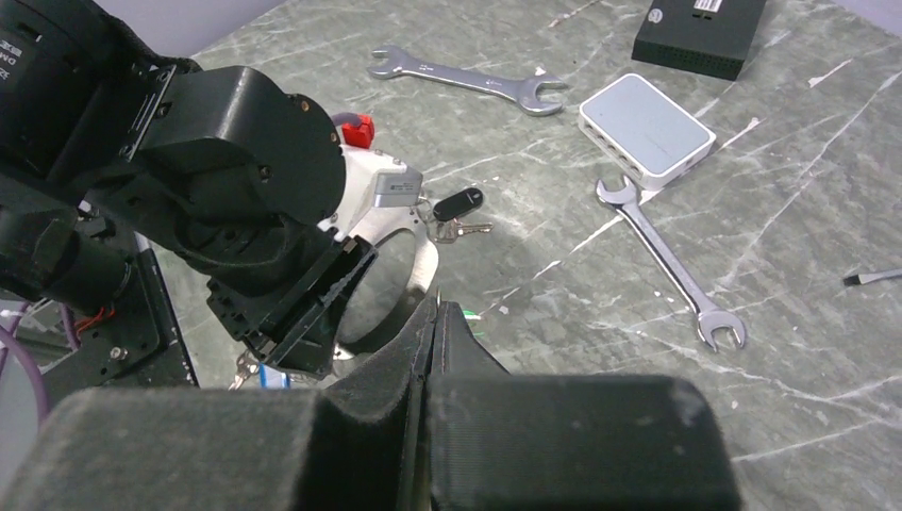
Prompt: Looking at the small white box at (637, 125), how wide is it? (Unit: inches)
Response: 2.8

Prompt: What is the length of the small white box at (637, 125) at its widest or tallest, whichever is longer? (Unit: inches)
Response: 4.2

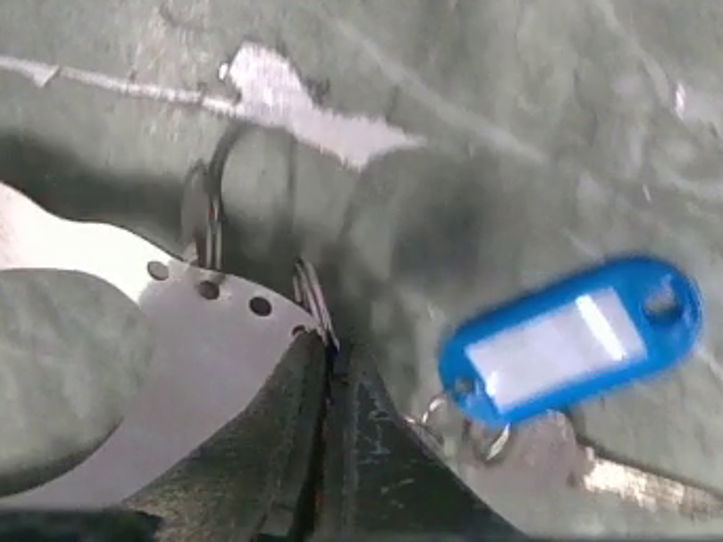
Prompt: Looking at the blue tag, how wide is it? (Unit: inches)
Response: 0.9

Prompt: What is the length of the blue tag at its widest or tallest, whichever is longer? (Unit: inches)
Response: 1.9

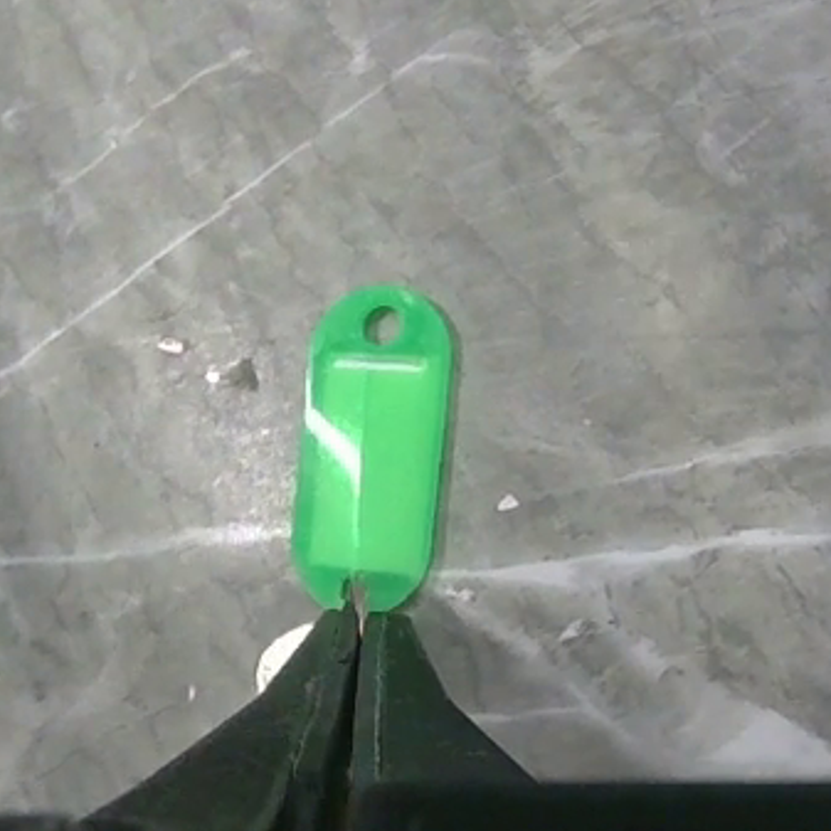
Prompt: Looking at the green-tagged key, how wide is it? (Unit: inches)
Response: 0.9

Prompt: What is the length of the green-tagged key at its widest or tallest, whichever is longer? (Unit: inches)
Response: 1.8

